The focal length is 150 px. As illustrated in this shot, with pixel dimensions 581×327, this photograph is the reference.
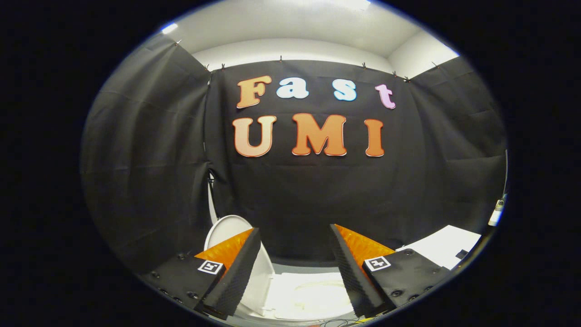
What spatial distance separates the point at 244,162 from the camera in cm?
114.8

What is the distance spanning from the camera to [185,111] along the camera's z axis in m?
0.81

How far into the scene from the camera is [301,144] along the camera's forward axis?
1.09 m

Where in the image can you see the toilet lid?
(227, 229)

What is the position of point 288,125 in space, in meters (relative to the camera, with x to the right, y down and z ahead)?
(-0.048, -0.387, 1.093)

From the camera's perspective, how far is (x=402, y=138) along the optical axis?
1073mm

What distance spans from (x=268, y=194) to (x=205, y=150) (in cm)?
69.3

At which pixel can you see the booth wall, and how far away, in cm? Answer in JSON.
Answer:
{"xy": [295, 200], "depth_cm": 114.3}

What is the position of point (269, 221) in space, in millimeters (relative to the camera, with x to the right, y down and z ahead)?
(-224, 515, 1208)

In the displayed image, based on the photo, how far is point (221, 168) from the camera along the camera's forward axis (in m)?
1.17

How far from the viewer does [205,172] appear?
42.91 inches

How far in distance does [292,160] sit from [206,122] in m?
0.83

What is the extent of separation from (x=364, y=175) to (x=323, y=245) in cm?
81.0

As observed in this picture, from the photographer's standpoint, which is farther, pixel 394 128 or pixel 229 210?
pixel 229 210

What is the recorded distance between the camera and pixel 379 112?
1.09 meters

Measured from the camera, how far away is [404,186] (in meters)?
1.06

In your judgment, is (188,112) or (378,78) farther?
(378,78)

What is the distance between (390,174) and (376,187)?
0.18 metres

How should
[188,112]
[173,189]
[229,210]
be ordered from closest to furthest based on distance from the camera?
1. [173,189]
2. [188,112]
3. [229,210]
